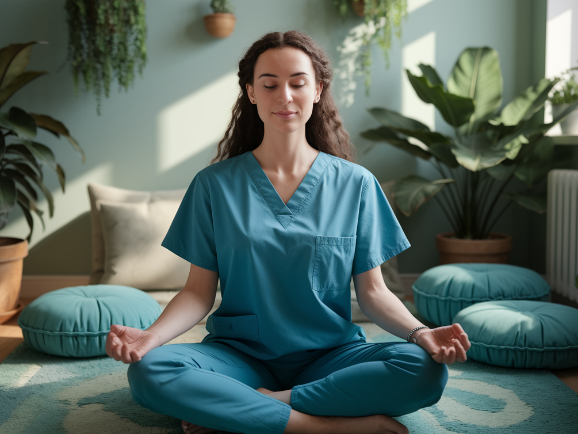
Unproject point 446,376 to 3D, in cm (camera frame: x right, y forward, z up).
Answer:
(38, 145, -39)

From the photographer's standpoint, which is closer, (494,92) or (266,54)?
(266,54)

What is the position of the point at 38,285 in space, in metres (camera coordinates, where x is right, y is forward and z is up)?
(-1.36, 3.25, -0.37)

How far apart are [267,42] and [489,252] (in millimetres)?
1861

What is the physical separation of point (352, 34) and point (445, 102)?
672 mm

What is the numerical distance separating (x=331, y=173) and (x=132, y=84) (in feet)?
6.07

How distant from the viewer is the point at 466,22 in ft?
10.5

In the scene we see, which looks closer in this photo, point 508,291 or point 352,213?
point 352,213

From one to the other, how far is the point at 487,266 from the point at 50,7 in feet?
8.19

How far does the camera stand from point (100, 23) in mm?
2963

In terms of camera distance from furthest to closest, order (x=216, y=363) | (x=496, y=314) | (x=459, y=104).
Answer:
1. (x=459, y=104)
2. (x=496, y=314)
3. (x=216, y=363)

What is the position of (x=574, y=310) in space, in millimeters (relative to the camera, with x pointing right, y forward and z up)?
(1038, 2182, -339)

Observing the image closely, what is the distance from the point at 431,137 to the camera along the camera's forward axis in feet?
9.48

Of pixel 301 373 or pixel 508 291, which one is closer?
pixel 301 373

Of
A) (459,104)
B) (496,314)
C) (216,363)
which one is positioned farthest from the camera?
(459,104)

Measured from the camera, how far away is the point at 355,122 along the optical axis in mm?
3230

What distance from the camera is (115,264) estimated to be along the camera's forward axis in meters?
2.85

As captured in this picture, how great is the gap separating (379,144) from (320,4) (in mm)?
802

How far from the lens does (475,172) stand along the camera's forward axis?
3.08 metres

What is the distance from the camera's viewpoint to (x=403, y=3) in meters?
3.07

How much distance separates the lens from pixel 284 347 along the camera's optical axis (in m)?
1.57

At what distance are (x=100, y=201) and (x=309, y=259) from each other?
175 centimetres

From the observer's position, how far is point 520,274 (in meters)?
2.52
